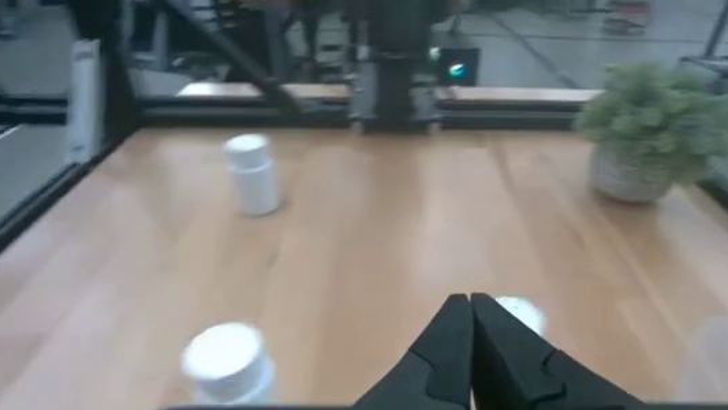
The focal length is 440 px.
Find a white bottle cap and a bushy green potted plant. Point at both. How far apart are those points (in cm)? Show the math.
White bottle cap: pixel (226, 360), depth ≈ 21.7 cm
Bushy green potted plant: pixel (656, 122), depth ≈ 40.8 cm
Offset across the image ≈ 35.5 cm
Depth offset = 40.8 - 21.7 = 19.1 cm
Straight-line distance = √(offset across the image² + depth offset²) = √(35.5² + 19.1²) = 40.3 cm
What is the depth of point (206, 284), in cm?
35.6
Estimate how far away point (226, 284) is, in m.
0.357
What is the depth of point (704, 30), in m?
4.058
